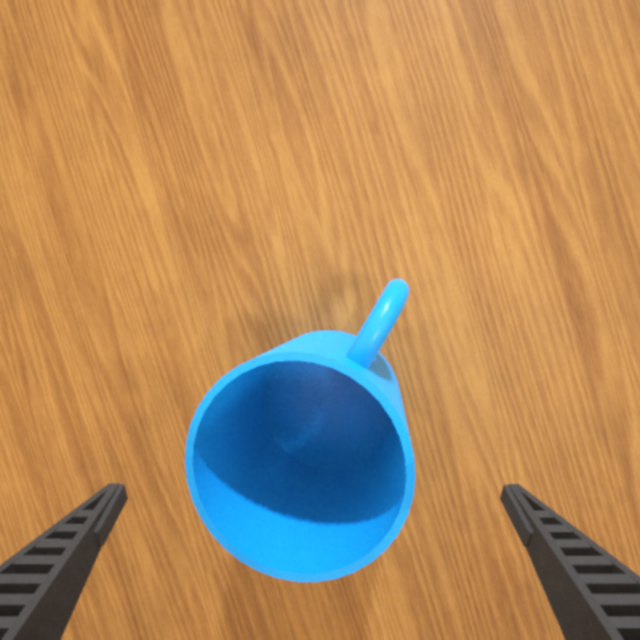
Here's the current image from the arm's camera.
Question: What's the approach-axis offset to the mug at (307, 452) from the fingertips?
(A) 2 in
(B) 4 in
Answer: B

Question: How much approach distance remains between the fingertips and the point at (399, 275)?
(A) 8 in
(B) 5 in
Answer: B

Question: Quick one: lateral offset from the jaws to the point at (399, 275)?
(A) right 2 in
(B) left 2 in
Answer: A

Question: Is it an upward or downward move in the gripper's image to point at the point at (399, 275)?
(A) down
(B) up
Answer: B

